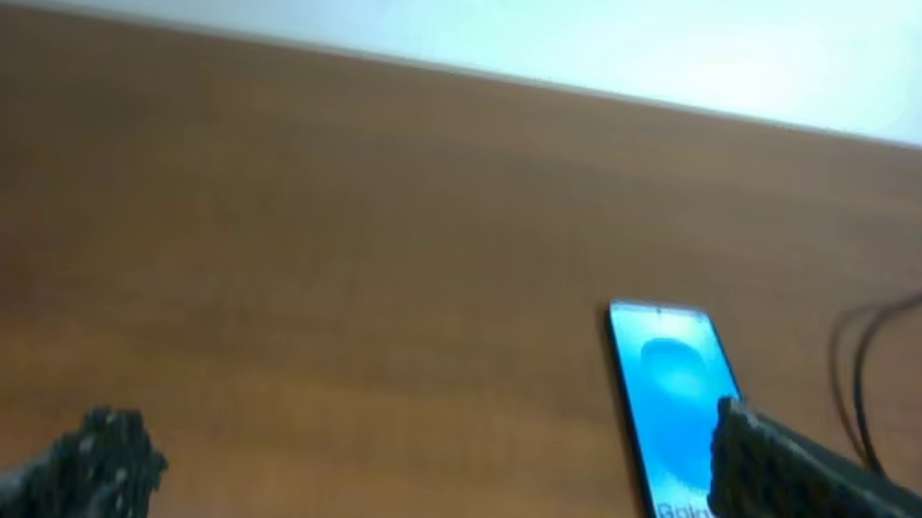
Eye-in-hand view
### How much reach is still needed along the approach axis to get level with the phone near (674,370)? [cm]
Estimated 23 centimeters.

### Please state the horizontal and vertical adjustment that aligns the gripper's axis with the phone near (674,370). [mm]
You'd move 152 millimeters to the right and 174 millimeters down.

